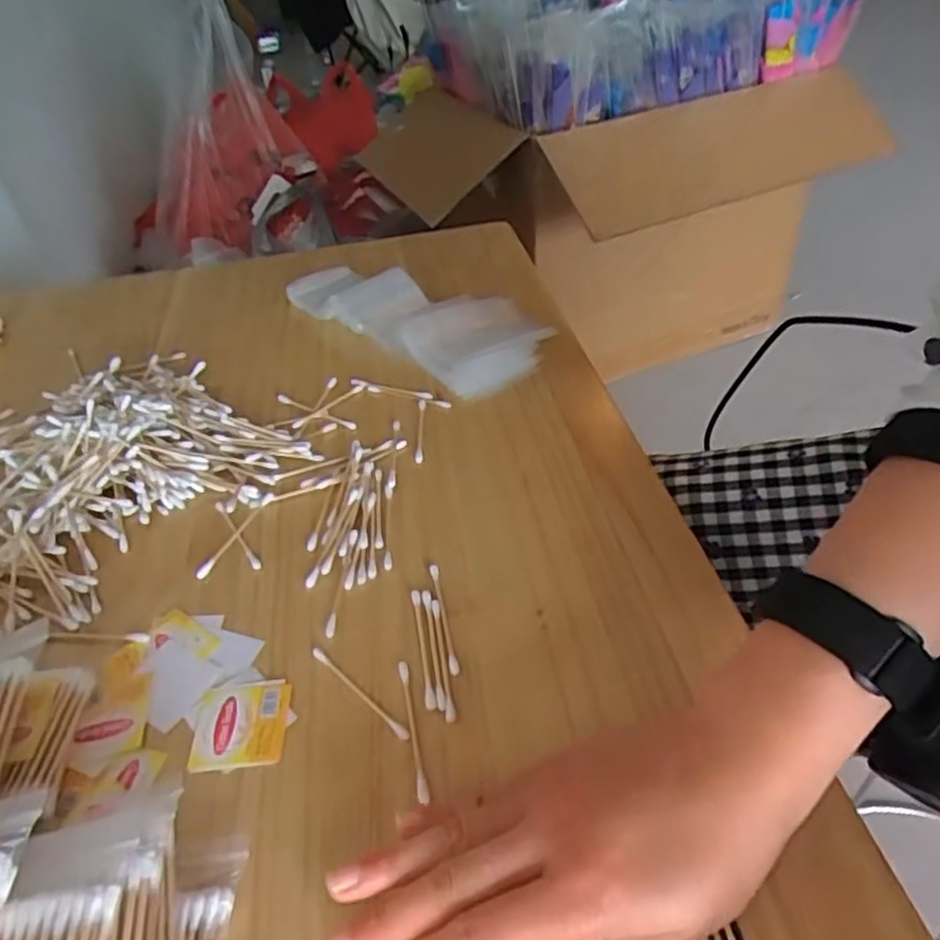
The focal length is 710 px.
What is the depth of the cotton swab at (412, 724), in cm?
32.3
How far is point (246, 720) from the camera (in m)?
0.332
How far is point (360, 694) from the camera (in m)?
0.339
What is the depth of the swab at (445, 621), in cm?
37.1
